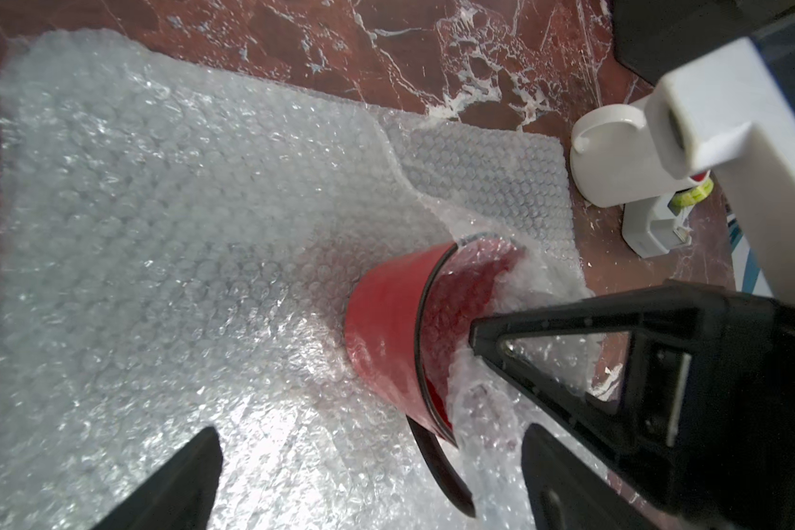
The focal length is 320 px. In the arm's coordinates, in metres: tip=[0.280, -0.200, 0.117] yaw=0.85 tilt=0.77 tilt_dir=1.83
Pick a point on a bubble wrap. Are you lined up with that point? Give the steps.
Bubble wrap: at (206, 198)
Spot straight below the gripper: (287, 376)
Offset right in the picture ~ -0.047 m
Offset up in the picture ~ 0.093 m
Picture right, in the arm's axes = (cos(yaw), sin(yaw)) = (cos(0.85), sin(0.85)) = (0.660, 0.751)
Picture up, in the arm's axes = (-sin(yaw), cos(yaw)) = (-0.751, 0.660)
Move = offset right * picture right + offset up * picture up = -0.047 * (0.660, 0.751) + 0.093 * (-0.751, 0.660) = (-0.101, 0.026) m
Goal = tip + move = (0.280, -0.200) + (-0.101, 0.026) = (0.179, -0.174) m
Distance to move = sqrt((-0.101)**2 + 0.026**2) = 0.104 m
Lined up (within 0.02 m)? 0.104 >= 0.02, so no
